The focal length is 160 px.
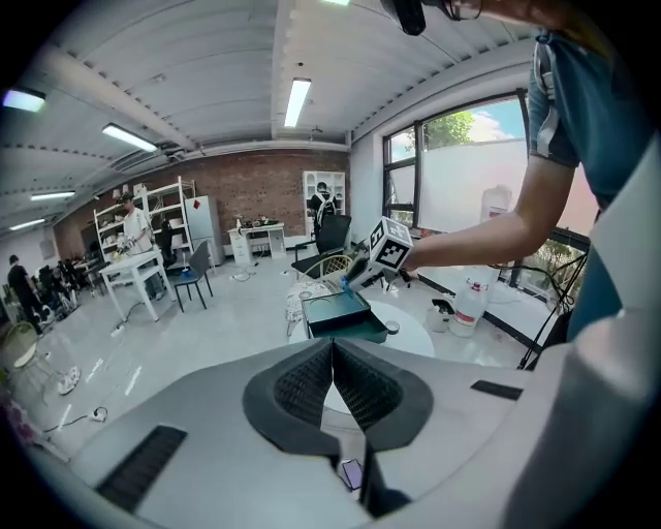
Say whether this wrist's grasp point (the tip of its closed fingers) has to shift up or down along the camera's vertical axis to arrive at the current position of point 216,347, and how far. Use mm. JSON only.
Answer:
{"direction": "down", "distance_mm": 836}

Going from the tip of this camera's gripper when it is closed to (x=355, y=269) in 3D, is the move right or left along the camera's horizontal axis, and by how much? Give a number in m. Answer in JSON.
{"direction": "right", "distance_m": 0.057}

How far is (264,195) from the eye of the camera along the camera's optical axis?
3.957 metres

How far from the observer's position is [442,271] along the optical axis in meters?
2.264

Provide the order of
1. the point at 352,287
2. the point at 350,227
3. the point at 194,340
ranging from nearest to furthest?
the point at 352,287 < the point at 194,340 < the point at 350,227

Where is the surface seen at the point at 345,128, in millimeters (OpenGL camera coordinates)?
(363, 3629, -3463)

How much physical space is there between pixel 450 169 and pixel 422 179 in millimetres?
640

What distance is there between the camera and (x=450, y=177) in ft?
6.947

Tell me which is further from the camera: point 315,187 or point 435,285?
point 315,187

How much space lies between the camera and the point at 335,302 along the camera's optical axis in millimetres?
700

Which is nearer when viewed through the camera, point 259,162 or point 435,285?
point 435,285

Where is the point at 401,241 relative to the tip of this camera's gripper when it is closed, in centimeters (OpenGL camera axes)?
(13.2, 9.5, -18.8)

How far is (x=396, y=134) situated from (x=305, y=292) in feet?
13.334

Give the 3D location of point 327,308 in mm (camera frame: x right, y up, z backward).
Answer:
(-18, -203, -660)

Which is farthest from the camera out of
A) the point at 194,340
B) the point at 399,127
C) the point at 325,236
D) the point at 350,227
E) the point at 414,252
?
the point at 350,227

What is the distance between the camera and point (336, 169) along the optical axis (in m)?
4.351

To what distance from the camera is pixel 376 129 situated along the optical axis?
2976mm

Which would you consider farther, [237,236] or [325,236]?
[237,236]

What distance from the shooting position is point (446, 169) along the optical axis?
2.145 metres

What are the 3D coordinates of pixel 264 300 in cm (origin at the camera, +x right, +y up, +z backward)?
(-99.2, -56.7, -215.8)

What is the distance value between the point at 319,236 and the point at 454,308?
80.51 inches

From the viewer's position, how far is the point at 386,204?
3.817 meters

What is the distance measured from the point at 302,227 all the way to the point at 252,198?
1657 mm

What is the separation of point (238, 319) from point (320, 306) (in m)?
1.630

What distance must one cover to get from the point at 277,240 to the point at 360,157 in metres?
3.253

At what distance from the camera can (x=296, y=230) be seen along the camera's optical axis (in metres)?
4.598

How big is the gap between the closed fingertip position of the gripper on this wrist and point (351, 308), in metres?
0.573
